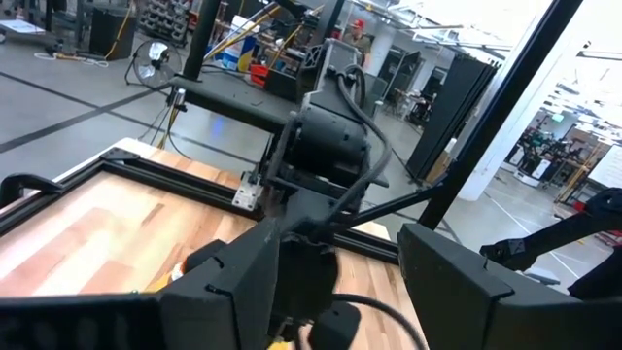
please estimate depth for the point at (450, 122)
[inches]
140.4 inches from the camera.
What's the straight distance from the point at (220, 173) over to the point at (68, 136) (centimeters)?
Roughly 211.7 centimeters.
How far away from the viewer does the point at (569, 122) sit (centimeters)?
Around 493.5 centimeters.
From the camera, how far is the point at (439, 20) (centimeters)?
Estimated at 502.7 centimeters.
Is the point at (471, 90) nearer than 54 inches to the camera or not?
no
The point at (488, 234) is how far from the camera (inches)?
The camera is 139.6 inches from the point at (488, 234).
